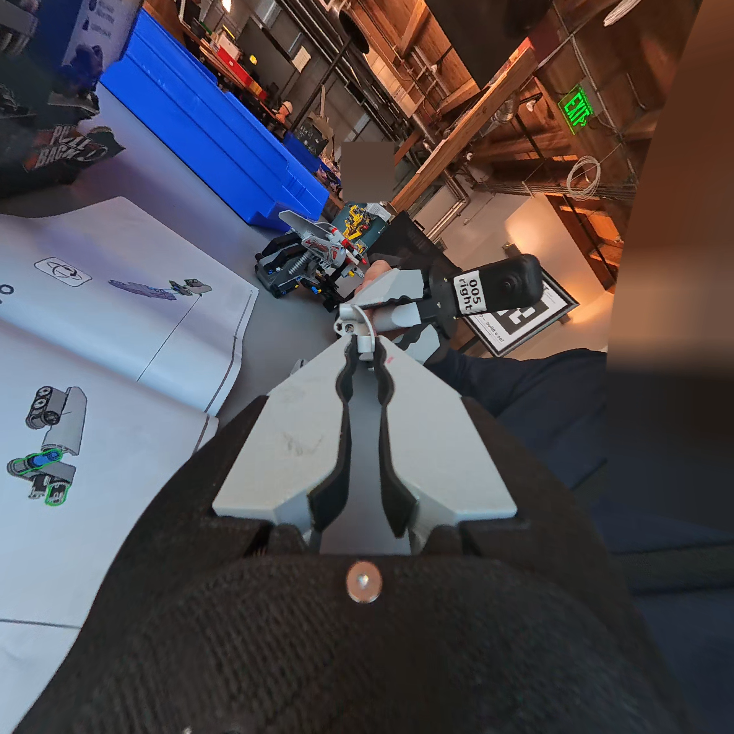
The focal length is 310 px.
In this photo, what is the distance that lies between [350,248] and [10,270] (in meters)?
0.29

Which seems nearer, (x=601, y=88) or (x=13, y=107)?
(x=13, y=107)

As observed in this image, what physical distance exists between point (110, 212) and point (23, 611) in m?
0.26

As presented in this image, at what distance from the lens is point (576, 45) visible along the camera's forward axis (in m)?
2.80

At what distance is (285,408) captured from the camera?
9.1 cm

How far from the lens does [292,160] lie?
0.57m

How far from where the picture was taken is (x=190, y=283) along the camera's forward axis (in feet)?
0.80

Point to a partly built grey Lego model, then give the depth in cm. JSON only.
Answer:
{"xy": [309, 258], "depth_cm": 32.4}

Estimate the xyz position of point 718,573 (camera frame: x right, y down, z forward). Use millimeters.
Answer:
(218, 128, 191)

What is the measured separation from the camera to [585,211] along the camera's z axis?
14.929ft

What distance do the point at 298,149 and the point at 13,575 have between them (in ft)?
9.69

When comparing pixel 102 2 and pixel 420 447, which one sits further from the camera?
pixel 102 2

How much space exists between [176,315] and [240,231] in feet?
0.86

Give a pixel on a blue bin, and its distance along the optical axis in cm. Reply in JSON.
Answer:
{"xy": [206, 131], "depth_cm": 39.9}

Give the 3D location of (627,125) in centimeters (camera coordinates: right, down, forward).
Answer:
(274.8, -254.2, 324.8)

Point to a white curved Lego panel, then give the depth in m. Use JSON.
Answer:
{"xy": [350, 315], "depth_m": 0.141}

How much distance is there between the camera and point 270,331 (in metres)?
0.28

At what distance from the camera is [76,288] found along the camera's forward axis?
143 millimetres

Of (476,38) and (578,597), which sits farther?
(476,38)

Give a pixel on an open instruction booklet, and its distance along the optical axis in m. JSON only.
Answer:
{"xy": [119, 317], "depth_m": 0.151}

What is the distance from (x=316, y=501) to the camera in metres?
0.07
